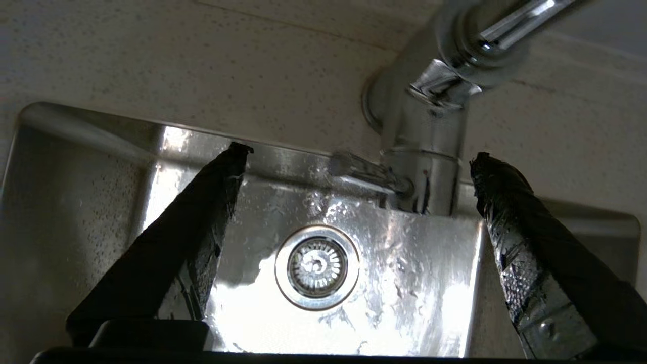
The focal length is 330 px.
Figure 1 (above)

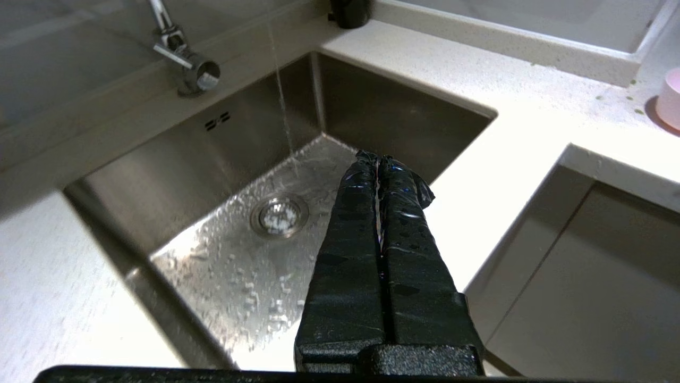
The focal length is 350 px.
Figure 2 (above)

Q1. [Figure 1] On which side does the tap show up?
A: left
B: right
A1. B

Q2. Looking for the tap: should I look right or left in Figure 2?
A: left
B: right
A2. A

